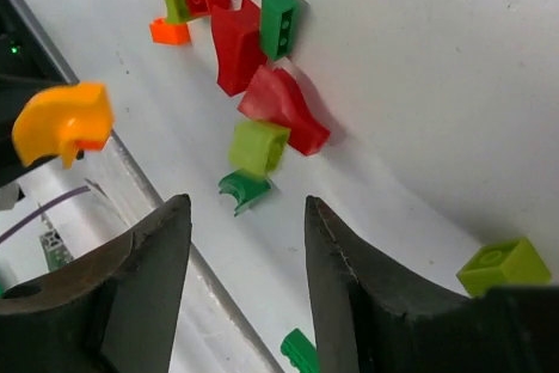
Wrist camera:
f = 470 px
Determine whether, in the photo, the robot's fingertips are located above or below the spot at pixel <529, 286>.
above
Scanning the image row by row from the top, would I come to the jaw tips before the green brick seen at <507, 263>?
yes
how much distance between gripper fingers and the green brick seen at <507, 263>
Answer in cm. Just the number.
7.6
